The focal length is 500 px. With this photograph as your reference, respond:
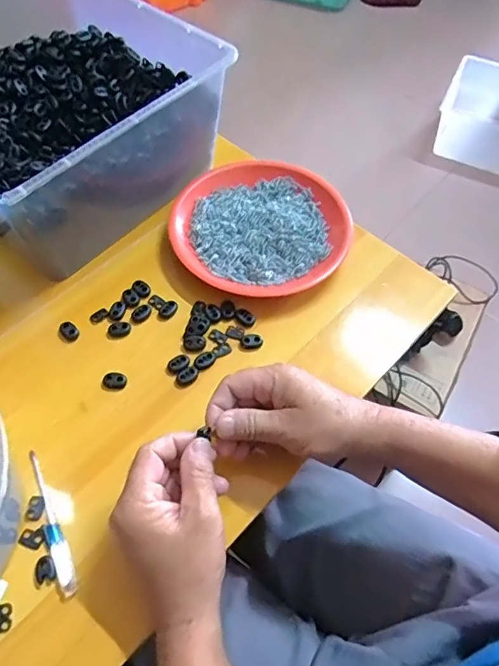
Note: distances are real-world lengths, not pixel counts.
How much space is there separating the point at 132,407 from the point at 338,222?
0.953 feet

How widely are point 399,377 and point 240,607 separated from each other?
43.1 centimetres

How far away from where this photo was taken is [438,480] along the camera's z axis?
36.9cm

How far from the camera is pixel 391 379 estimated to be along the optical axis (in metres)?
0.763

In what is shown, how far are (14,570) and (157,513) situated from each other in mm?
141

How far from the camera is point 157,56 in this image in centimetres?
58.6

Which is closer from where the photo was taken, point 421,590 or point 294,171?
point 421,590

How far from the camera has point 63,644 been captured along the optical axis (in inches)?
14.04

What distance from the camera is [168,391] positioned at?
1.523 ft

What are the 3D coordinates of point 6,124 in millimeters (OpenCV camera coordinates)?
(-276, -236, 562)

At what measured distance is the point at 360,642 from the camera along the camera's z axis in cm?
41.8

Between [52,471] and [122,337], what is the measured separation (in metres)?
0.139

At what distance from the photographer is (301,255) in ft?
1.747

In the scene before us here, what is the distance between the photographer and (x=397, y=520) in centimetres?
48.3

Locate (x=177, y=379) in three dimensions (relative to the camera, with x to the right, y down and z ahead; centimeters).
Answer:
(-6.8, 4.4, 46.8)

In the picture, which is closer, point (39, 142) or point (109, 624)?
point (109, 624)

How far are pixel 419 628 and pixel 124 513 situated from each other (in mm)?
261

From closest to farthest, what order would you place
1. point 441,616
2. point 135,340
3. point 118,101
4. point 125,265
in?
point 441,616, point 135,340, point 125,265, point 118,101

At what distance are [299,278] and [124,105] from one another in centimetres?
30.2

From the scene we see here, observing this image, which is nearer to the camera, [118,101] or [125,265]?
[125,265]

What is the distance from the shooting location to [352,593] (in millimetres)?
498

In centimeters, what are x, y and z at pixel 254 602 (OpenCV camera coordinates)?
(0.4, 25.1, 46.3)

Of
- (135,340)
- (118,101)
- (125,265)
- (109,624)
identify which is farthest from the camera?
(118,101)
